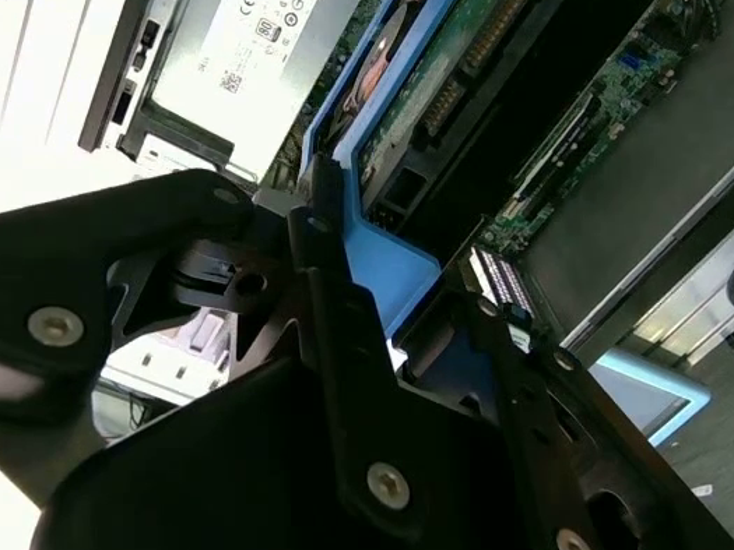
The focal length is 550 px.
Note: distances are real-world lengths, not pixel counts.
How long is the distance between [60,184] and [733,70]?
0.537 meters

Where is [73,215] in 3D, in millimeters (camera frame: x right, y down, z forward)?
(-45, -9, 82)

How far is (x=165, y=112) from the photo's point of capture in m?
0.300

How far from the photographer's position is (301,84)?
297mm

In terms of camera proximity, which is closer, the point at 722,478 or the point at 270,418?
the point at 270,418

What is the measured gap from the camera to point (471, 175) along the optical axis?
0.130 metres

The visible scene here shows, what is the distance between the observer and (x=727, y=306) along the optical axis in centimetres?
59.4

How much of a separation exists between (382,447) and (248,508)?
18 mm

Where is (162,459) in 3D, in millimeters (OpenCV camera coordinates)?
(-23, 21, 62)

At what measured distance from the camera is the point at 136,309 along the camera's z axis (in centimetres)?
9.5

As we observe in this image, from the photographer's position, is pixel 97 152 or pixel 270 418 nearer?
pixel 270 418

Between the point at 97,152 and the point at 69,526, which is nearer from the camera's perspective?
the point at 69,526

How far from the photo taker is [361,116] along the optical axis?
17.0 cm

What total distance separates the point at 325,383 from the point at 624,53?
450mm

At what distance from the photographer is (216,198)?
103 millimetres

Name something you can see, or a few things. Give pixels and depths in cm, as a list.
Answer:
- blue rail [397, 251]: 12.8 cm

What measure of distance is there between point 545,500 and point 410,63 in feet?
0.372

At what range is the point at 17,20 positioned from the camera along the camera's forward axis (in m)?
0.407
